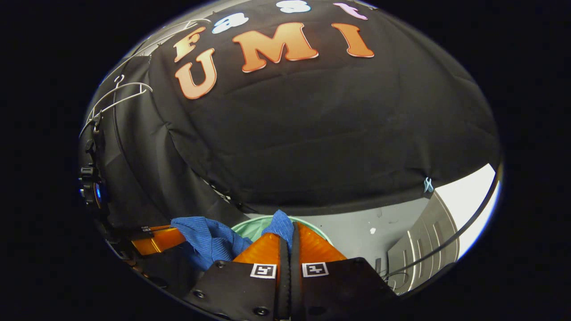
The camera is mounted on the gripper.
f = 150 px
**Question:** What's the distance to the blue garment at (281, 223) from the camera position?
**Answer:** Looks like 13cm.

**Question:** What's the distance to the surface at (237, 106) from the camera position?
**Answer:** Looks like 66cm.

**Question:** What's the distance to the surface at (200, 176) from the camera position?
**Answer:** Looks like 91cm.

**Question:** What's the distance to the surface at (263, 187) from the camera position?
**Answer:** Looks like 96cm.

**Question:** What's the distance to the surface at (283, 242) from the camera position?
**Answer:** Looks like 10cm.

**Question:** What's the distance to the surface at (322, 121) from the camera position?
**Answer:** Looks like 66cm.

